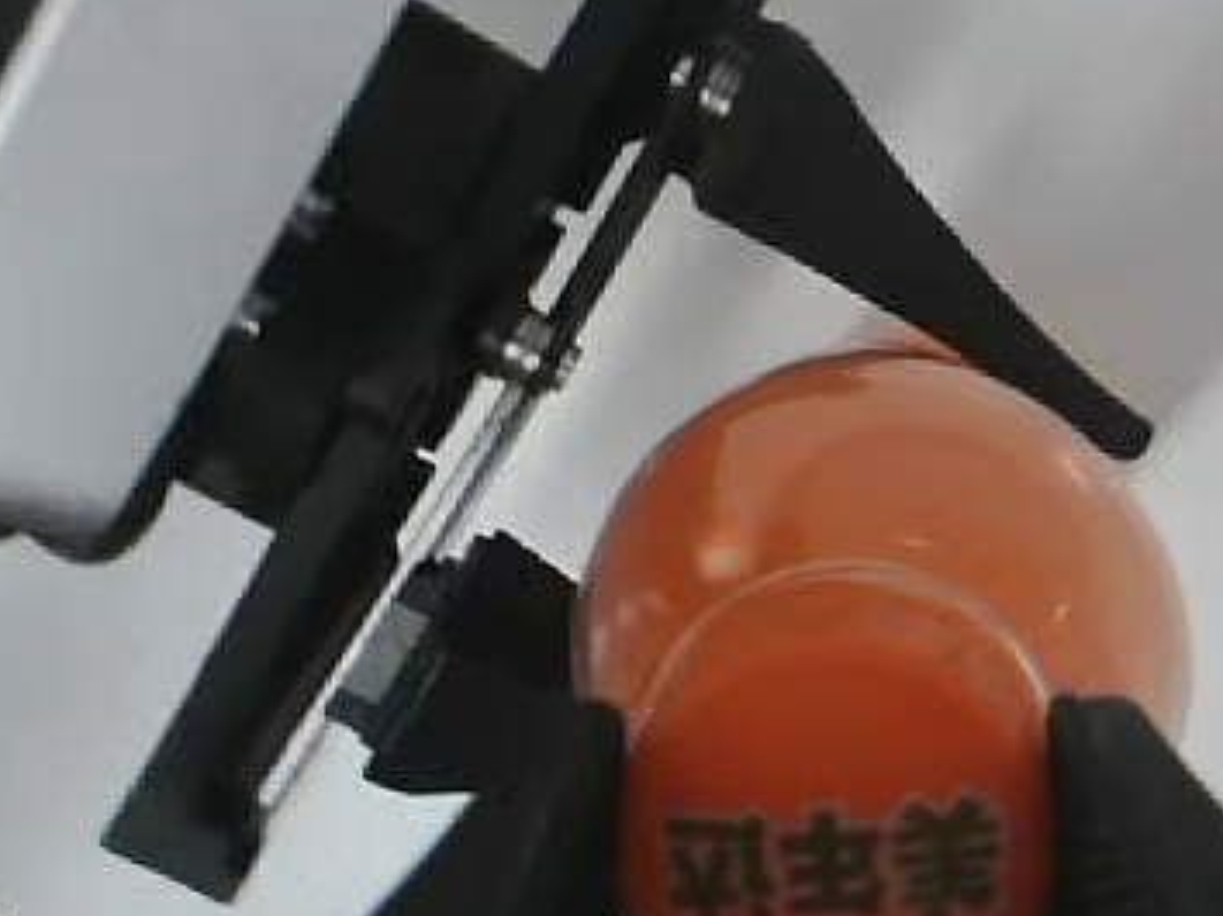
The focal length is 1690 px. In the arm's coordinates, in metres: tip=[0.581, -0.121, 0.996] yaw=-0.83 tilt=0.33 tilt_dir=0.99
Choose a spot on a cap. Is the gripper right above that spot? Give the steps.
Cap: pixel (830, 872)
Where the gripper would land: (841, 833)
Gap right in the picture ~ 0.000 m
Gap up in the picture ~ 0.001 m
Picture right, in the arm's axes = (cos(yaw), sin(yaw)) = (cos(-0.83), sin(-0.83)) = (0.675, -0.738)
Picture up, in the arm's axes = (-sin(yaw), cos(yaw)) = (0.738, 0.675)
Move = gap right * picture right + gap up * picture up = 0.000 * (0.675, -0.738) + 0.001 * (0.738, 0.675) = (0.001, 0.001) m
Goal = tip + move = (0.581, -0.121) + (0.001, 0.001) = (0.582, -0.120) m
Length of the move = sqrt(0.001**2 + 0.001**2) = 0.001 m
Lined up (within 0.02 m)? 0.001 < 0.02, so yes
